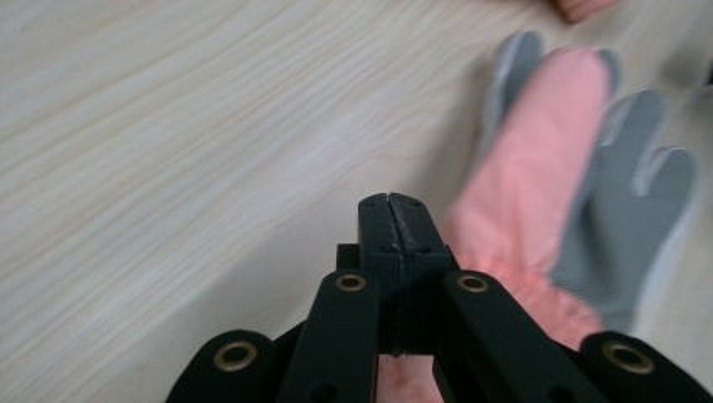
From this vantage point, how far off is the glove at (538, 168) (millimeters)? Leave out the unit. 165
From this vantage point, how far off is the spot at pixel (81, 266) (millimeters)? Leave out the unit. 141
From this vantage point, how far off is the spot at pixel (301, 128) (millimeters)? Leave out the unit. 180
